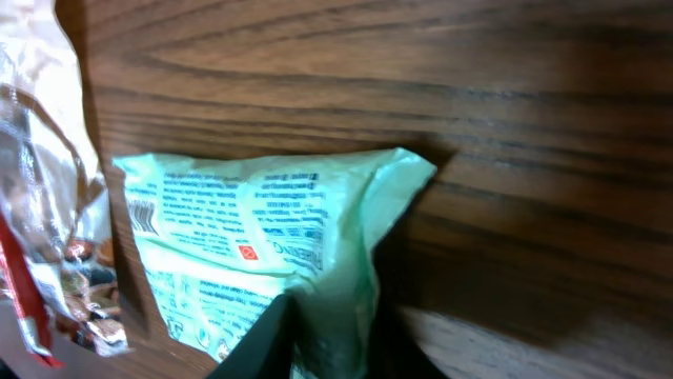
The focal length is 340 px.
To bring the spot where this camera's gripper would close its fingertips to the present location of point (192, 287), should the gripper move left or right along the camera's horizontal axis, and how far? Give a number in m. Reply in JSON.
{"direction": "left", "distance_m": 0.050}

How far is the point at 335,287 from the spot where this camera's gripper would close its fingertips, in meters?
0.014

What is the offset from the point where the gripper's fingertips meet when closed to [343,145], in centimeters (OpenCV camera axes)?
(0.3, -4.7, 0.1)

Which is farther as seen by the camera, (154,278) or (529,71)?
(154,278)

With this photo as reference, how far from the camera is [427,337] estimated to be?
10.0cm

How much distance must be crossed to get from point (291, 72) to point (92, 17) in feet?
0.339

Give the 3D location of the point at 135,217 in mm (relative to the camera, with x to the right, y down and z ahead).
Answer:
(-76, 11, 129)

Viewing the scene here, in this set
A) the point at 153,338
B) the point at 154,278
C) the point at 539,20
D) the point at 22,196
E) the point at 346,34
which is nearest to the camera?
the point at 539,20

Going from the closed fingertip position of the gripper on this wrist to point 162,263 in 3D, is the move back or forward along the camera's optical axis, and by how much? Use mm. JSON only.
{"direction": "forward", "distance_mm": 32}

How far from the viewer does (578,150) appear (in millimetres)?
68

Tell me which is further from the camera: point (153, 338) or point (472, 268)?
point (153, 338)

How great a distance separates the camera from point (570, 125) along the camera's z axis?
0.067m

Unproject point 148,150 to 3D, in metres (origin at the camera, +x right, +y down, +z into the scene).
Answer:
(-0.079, -0.016, 0.146)

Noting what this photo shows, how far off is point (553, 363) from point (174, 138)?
142mm

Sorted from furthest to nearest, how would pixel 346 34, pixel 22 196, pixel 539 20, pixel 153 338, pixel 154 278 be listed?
pixel 153 338 > pixel 22 196 > pixel 154 278 > pixel 346 34 > pixel 539 20

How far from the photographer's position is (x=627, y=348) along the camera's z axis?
7.4cm

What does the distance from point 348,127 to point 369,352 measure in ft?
0.188

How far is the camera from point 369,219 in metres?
0.083

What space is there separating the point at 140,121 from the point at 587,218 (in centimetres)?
15.6

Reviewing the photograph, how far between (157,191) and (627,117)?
0.129 meters

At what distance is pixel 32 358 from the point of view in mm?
398

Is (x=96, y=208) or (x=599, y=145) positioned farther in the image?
(x=96, y=208)

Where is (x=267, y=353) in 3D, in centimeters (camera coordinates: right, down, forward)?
(-1.2, 3.1, 6.3)

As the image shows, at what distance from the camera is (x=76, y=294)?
18.0 cm

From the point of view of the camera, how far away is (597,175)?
0.221ft

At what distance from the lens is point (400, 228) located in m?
0.094

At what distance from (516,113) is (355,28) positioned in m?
0.042
